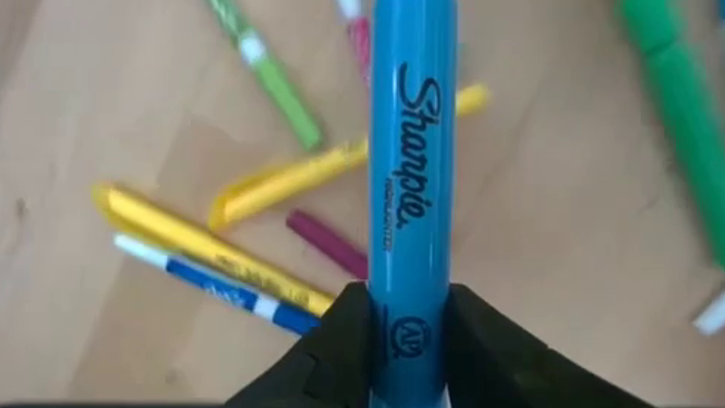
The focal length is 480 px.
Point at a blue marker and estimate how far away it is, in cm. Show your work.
Position in the image: (412, 164)
Edge pixels: (368, 213), (450, 214)
Size in pixels = sqrt((450 - 368)**2 + (214 - 213)**2) = 82 px
True size ~ 1.6 cm
Depth = focal length * true size / size in pixels = 480 * 1.6 / 82 = 9.4 cm
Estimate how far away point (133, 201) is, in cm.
23.1
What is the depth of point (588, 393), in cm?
6.2
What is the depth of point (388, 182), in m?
0.096
